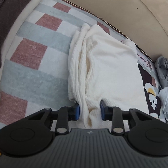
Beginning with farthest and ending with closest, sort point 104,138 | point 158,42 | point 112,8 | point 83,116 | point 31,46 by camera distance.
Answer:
point 158,42 → point 112,8 → point 31,46 → point 83,116 → point 104,138

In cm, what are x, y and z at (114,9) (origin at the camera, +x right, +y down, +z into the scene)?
(14.6, -37.1, 35.0)

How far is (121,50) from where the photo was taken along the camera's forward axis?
11.89 inches

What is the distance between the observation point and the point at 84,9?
35.5 centimetres

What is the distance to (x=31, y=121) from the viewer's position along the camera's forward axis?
7.1 centimetres

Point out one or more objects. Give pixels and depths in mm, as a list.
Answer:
- cream knit garment (107,67): 252 mm
- beige wall (146,23): 381 mm
- checked blanket (36,72): 186 mm

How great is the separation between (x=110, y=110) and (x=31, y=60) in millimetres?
186

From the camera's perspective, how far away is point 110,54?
0.871 ft

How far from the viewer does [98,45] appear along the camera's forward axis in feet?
0.762

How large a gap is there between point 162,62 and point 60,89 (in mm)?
791

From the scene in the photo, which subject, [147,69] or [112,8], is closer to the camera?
[112,8]

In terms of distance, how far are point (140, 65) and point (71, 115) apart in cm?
49.0

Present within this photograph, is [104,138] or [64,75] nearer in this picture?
[104,138]

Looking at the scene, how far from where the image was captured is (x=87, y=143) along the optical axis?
2.05 inches

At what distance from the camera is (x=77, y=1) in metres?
0.324

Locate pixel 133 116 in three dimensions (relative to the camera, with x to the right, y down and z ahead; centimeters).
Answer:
(4.6, 3.0, 7.8)

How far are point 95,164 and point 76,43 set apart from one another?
225 mm

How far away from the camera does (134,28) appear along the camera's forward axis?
431 mm
